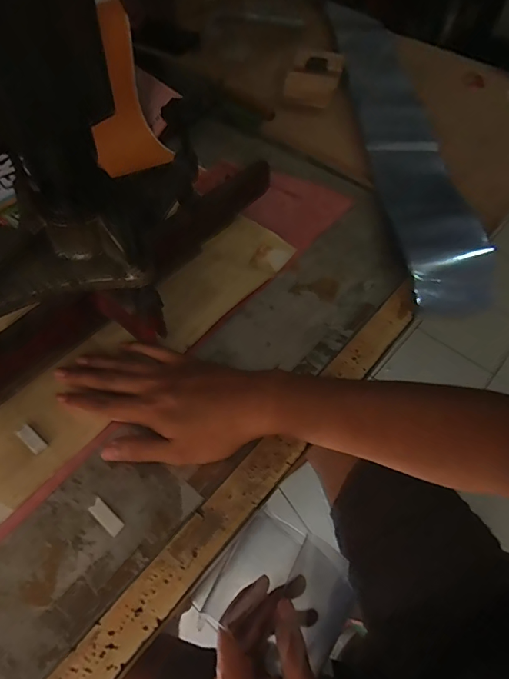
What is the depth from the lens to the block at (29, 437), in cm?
37.1
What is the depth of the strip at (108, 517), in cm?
34.2
